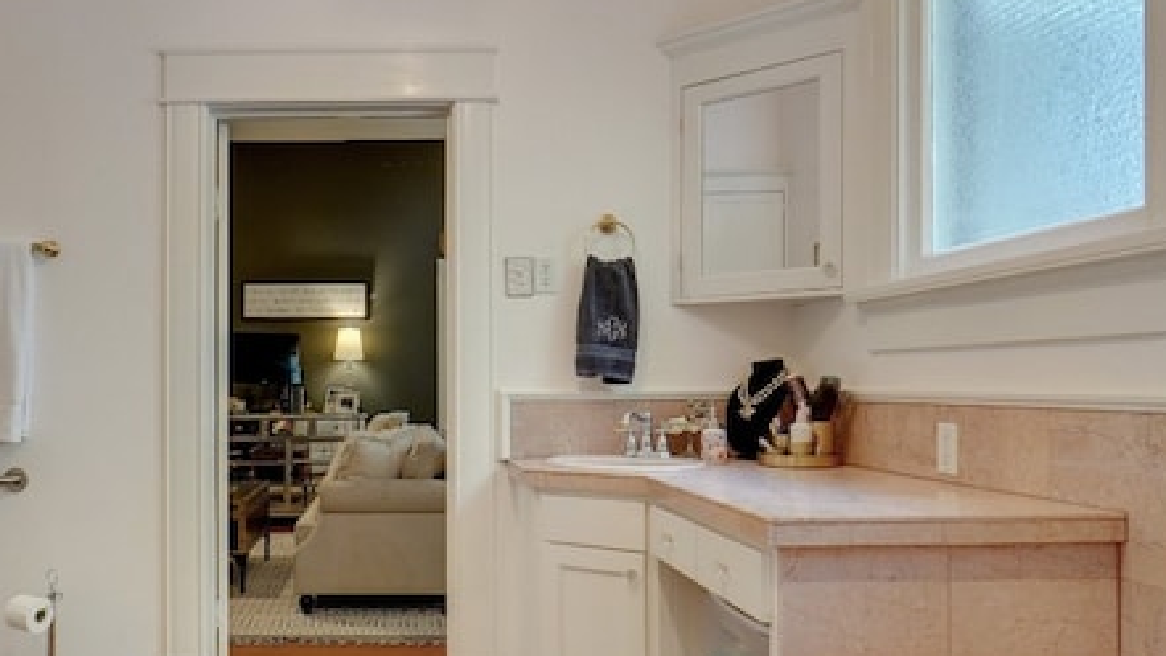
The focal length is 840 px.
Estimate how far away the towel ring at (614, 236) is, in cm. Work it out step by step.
Edge pixels: (586, 239), (637, 239)
Real size ~ 16.2 cm
Size in pixels = 637 - 586 = 51 px
Depth = focal length * real size / size in pixels = 840 * 16.2 / 51 = 266.8 cm
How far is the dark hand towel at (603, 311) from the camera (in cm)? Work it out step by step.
Edge pixels: (610, 258), (606, 383)
Real size ~ 38.5 cm
Size in pixels = sqrt((610 - 606)**2 + (383 - 258)**2) = 125 px
Depth = focal length * real size / size in pixels = 840 * 38.5 / 125 = 258.7 cm
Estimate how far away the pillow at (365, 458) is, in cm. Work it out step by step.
Edge pixels: (338, 454), (403, 455)
Real size ~ 31.4 cm
Size in pixels = sqrt((403 - 338)**2 + (455 - 454)**2) = 65 px
Depth = focal length * real size / size in pixels = 840 * 31.4 / 65 = 405.8 cm
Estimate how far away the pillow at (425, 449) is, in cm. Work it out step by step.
Edge pixels: (422, 425), (422, 479)
Real size ~ 26.2 cm
Size in pixels = 479 - 425 = 54 px
Depth = focal length * real size / size in pixels = 840 * 26.2 / 54 = 407.6 cm
